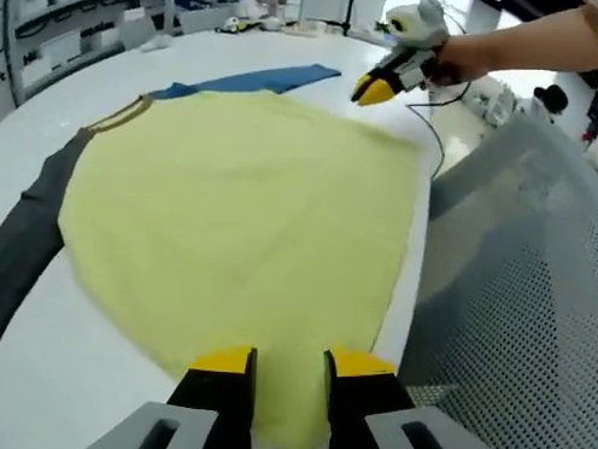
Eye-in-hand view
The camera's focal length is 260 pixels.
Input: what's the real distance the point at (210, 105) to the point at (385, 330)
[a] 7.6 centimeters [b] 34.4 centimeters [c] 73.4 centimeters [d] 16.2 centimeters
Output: [b]
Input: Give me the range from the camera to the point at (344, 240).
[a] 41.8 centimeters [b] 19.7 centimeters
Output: [b]
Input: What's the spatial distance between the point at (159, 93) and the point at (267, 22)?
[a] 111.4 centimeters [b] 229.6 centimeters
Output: [a]
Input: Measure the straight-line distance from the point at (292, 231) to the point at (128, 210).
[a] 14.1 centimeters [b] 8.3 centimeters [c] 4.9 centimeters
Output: [a]
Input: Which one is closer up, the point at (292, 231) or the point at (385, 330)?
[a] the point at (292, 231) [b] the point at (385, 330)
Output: [b]
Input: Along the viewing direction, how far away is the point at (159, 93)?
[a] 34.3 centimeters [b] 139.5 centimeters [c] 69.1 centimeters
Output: [a]
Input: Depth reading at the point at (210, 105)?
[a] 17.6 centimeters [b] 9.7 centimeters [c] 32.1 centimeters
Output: [c]
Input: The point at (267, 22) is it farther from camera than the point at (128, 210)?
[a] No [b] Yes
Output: [b]
